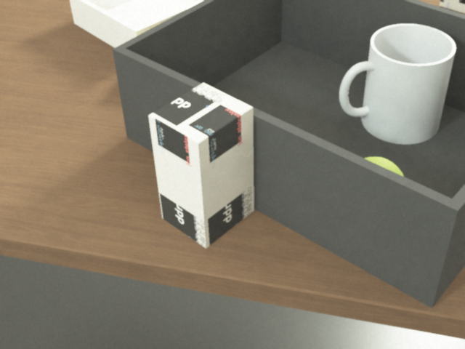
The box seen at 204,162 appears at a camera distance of 58.8 centimeters.
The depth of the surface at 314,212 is 63.2 centimeters.
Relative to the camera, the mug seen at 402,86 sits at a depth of 71.8 centimeters.
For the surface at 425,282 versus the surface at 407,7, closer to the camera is the surface at 425,282.
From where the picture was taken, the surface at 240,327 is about 135.9 centimeters away.
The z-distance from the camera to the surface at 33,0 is 108.2 centimeters.
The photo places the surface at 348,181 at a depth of 57.9 centimeters.
